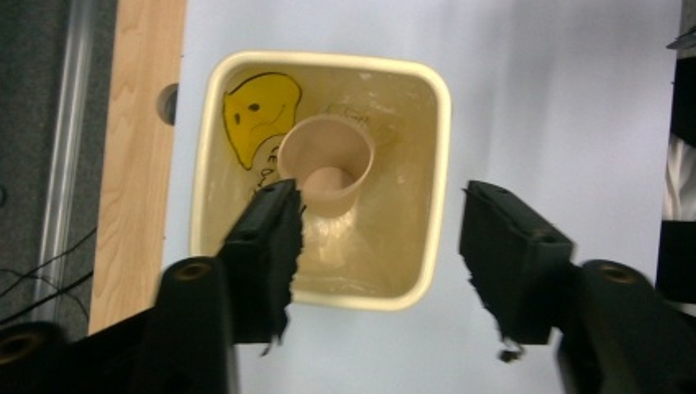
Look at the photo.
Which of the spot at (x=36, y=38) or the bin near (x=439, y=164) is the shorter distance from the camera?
The bin near (x=439, y=164).
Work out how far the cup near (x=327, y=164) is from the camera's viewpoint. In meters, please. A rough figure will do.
Roughly 0.36 m.
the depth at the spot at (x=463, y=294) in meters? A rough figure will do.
Roughly 0.36 m.
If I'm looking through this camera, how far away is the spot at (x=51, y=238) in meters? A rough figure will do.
Roughly 1.11 m.
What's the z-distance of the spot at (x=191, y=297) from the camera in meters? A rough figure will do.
Roughly 0.06 m.
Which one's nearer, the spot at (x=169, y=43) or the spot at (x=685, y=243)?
The spot at (x=685, y=243).
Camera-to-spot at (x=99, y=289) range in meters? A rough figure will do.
Roughly 0.42 m.
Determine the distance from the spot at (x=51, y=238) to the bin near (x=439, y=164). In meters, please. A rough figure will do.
Roughly 1.34 m.
